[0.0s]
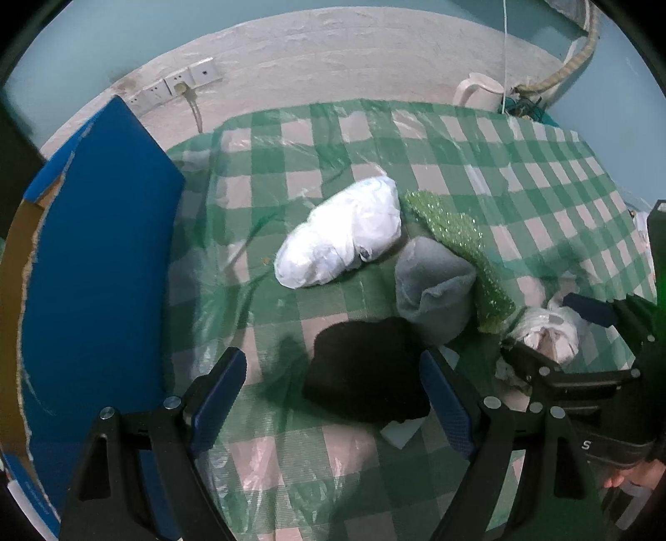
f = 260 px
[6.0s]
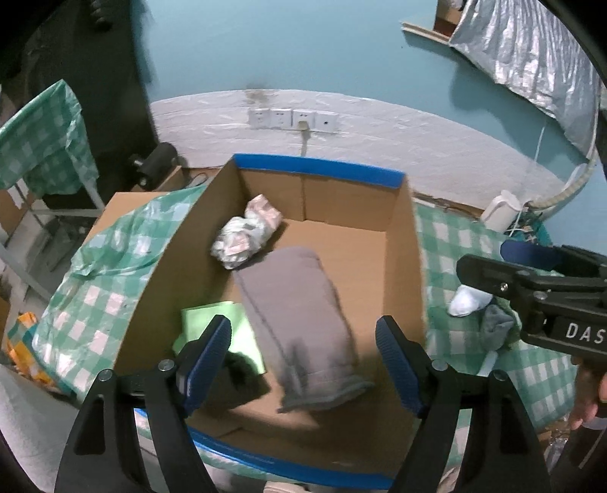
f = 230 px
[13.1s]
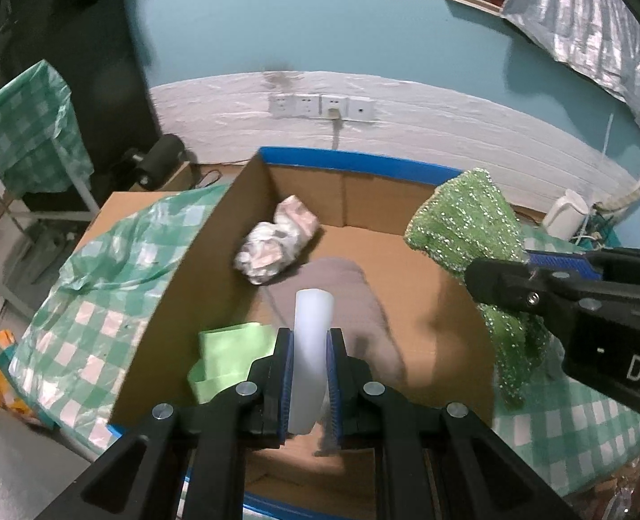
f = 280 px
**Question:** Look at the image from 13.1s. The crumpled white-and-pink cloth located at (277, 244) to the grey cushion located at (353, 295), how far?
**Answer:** Roughly 0.089 m

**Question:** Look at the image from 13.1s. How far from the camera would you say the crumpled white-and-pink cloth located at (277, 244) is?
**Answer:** Roughly 0.267 m

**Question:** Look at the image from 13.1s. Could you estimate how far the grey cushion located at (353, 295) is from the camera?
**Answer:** Roughly 0.251 m

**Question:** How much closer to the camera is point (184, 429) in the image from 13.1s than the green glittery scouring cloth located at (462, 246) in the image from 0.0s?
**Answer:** 0.072 m

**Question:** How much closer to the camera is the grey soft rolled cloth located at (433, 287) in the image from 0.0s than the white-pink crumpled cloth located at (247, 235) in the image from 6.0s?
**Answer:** 0.146 m

